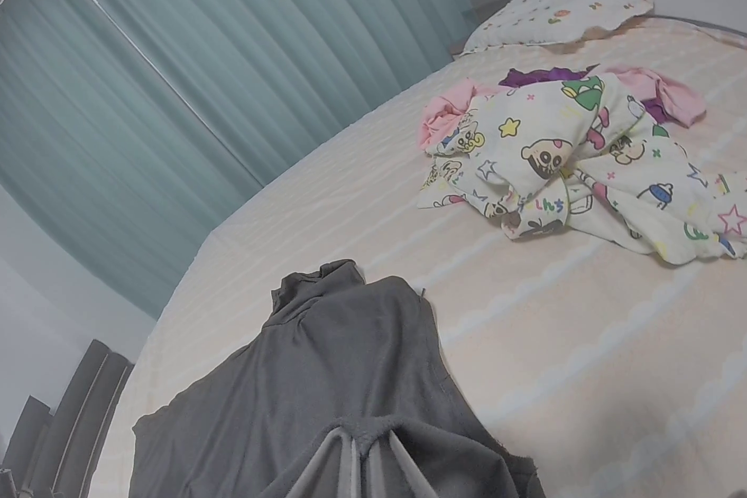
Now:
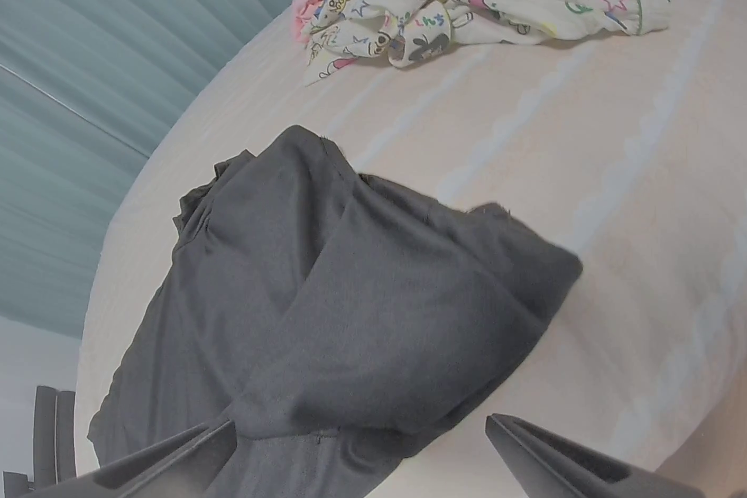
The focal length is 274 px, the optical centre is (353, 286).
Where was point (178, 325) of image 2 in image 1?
[252, 395]
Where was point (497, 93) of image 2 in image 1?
[587, 313]
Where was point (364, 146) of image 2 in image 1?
[455, 320]
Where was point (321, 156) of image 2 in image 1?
[415, 319]
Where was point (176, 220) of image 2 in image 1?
[274, 293]
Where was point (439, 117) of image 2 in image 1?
[528, 319]
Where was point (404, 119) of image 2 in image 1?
[497, 306]
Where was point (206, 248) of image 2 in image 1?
[294, 338]
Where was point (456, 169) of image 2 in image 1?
[522, 388]
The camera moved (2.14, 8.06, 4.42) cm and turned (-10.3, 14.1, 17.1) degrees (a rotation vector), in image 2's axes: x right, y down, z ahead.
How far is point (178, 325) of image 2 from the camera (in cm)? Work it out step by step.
In image 1: (252, 395)
Lens distortion: too large to triangulate
Estimated depth: about 25.7 cm
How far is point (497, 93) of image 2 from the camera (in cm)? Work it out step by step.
In image 1: (587, 313)
Lens distortion: too large to triangulate
Estimated depth: about 16.1 cm
